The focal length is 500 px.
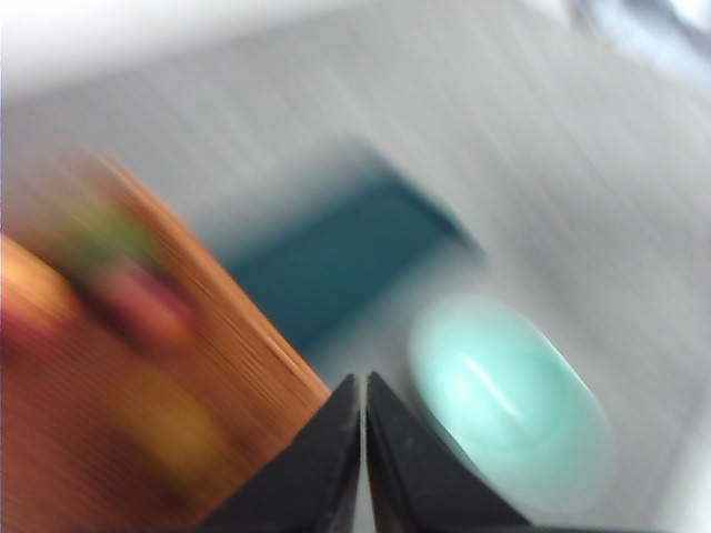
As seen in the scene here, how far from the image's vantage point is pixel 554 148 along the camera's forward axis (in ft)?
2.244

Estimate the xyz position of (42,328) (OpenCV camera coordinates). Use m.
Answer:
(-0.244, 0.046, 0.385)

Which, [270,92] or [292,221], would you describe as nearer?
[292,221]

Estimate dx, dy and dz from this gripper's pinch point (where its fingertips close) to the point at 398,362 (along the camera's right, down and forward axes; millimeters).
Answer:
(29, 53, 316)

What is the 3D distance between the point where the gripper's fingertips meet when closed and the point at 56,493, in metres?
0.301

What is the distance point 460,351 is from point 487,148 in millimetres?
322

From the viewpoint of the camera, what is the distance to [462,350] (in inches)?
17.92

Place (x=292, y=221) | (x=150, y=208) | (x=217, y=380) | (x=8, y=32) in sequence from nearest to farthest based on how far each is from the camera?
(x=217, y=380) → (x=150, y=208) → (x=292, y=221) → (x=8, y=32)

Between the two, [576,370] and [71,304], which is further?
[576,370]

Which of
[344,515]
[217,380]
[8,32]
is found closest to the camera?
[344,515]

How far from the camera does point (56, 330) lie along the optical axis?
403 millimetres

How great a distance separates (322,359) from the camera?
42.6cm

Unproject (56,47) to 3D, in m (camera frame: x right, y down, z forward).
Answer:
(-0.387, -0.277, 0.635)

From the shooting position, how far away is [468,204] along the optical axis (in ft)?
1.923

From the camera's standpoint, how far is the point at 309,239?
0.513 m

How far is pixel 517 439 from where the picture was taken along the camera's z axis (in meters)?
0.408

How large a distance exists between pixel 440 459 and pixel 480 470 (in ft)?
1.104

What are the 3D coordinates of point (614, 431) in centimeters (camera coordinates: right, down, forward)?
(21.0, 13.7, 42.4)

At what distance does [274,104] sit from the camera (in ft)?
2.128

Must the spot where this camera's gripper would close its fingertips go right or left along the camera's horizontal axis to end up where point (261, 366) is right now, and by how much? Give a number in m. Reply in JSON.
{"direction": "left", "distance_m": 0.076}

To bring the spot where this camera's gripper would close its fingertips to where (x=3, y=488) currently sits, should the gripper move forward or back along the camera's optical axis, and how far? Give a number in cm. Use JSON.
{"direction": "forward", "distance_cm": 16.7}

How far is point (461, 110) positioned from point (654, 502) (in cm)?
52.0

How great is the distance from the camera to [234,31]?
725 mm

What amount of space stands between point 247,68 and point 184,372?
45.5 centimetres

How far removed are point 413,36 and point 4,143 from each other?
0.583 m

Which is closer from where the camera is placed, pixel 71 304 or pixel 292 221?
pixel 71 304

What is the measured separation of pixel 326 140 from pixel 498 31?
438 mm
